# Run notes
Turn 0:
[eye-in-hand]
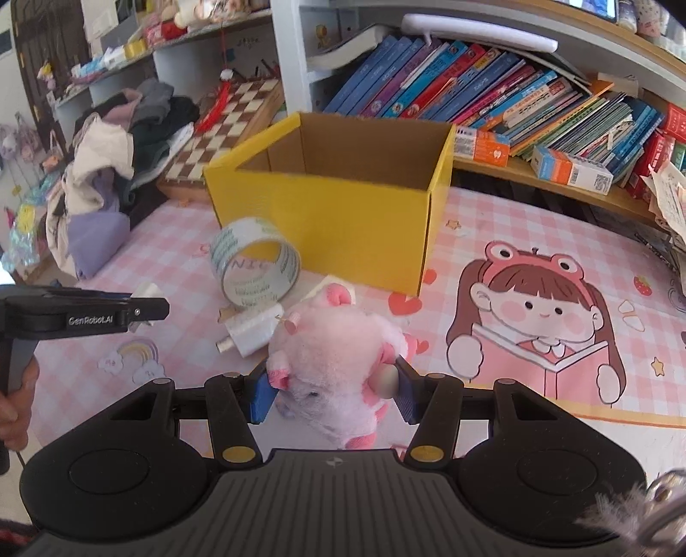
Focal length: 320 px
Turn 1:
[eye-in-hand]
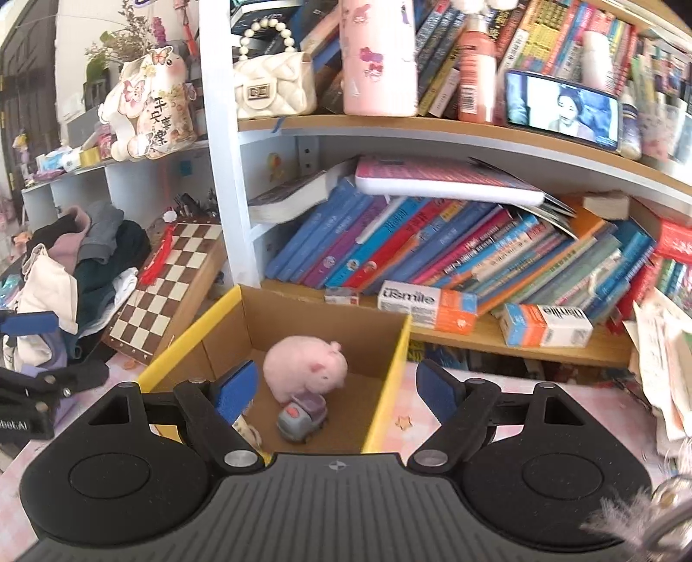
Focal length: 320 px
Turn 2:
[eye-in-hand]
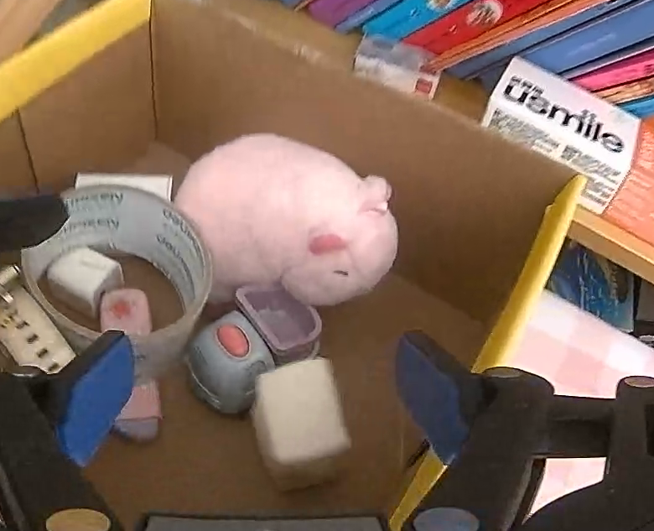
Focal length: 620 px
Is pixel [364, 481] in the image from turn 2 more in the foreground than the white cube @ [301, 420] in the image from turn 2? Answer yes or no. No
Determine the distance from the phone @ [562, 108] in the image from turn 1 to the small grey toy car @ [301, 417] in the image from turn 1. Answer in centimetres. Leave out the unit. 46.0
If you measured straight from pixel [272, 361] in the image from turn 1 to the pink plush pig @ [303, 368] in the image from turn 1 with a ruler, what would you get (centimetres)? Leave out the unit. 4.6
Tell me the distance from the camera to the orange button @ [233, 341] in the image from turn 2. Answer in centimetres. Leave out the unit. 26.2
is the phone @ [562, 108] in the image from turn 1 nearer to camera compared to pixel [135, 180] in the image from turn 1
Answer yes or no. Yes
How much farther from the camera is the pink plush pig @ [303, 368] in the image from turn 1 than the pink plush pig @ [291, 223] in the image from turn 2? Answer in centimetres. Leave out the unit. 10.6
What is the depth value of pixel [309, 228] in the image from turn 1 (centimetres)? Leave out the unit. 51.3
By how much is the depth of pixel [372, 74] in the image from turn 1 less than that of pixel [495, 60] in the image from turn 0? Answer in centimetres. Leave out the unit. 8.2
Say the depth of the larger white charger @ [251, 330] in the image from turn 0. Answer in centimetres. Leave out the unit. 25.7
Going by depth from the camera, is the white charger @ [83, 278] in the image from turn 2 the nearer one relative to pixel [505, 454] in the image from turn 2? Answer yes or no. No
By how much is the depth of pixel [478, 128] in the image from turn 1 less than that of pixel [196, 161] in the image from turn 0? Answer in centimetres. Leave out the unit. 17.9
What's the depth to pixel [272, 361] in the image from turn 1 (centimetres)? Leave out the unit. 38.7
